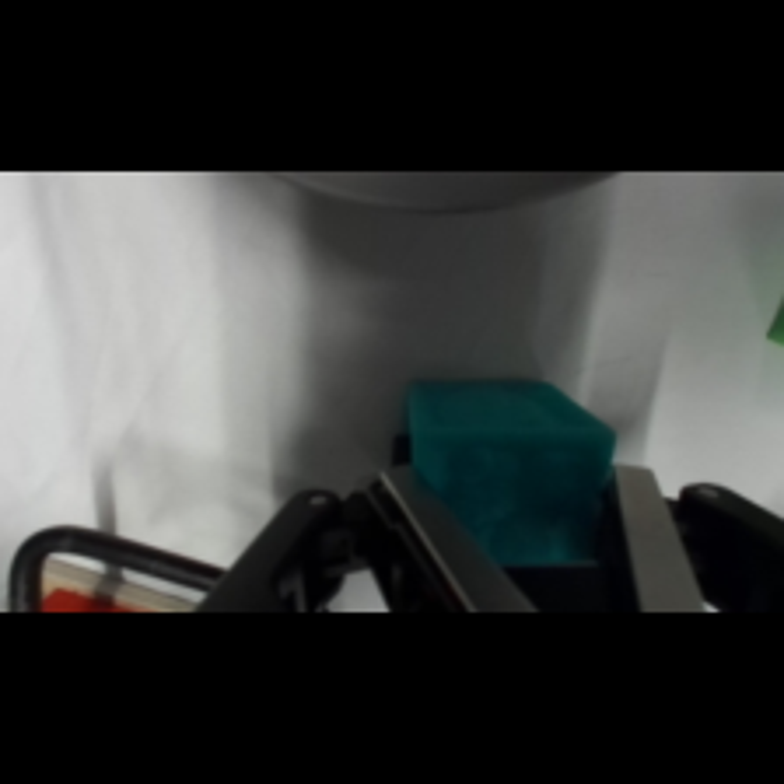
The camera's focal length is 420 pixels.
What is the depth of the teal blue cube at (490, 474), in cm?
11.2
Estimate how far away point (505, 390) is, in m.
0.149
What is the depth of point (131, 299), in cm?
15.2
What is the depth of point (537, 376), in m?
0.162
